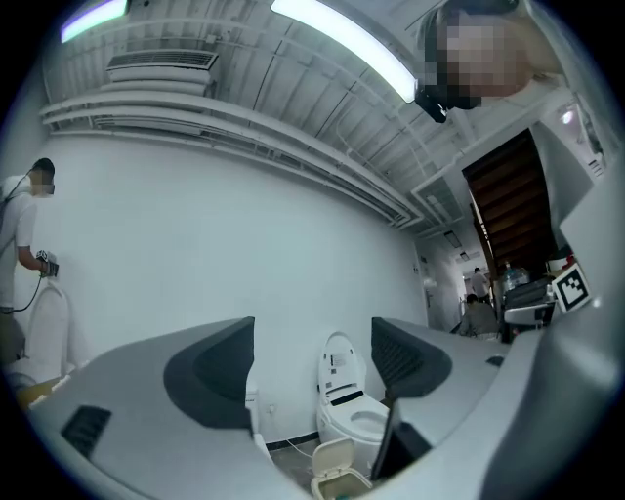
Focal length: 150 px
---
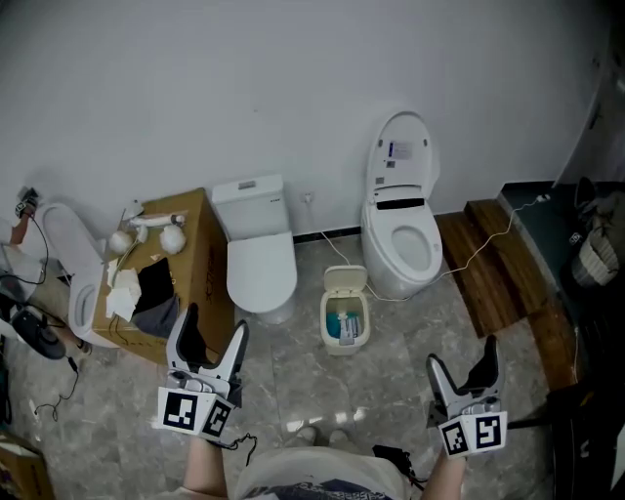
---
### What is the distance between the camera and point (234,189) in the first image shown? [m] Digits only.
1.14

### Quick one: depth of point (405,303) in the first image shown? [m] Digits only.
1.80

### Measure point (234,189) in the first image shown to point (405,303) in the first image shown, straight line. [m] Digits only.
2.43

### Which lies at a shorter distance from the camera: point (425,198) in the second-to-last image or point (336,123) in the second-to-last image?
point (336,123) in the second-to-last image

